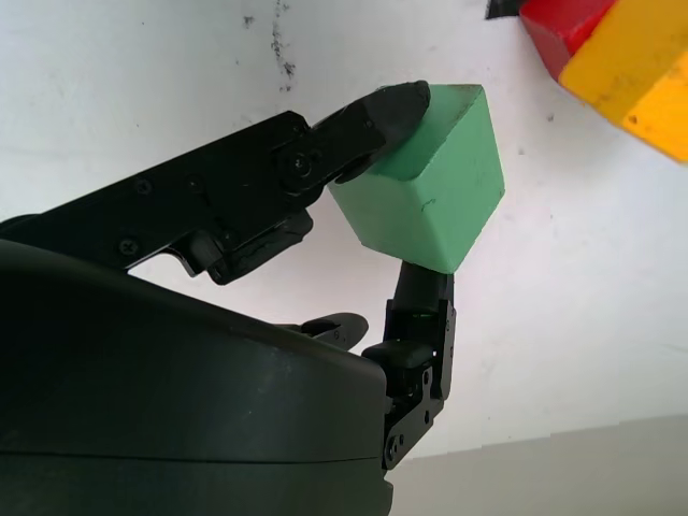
The picture puts the spot at pixel x=17, y=125 at a depth of 9 in.
From where the picture was taken, the spot at pixel x=559, y=257 is about 14 in away.
Relative to the camera, the spot at pixel x=369, y=76 sits at a depth of 9 in.
The estimated depth of the spot at pixel x=573, y=86 from the camera is 7 in.
The distance from the camera to the spot at pixel x=428, y=71 comes out to 9 in.
Between the spot at pixel x=557, y=298 and the spot at pixel x=554, y=154, the more distant from the lens is the spot at pixel x=557, y=298.
The spot at pixel x=554, y=154 and the spot at pixel x=17, y=125 sit about 12 in from each other.
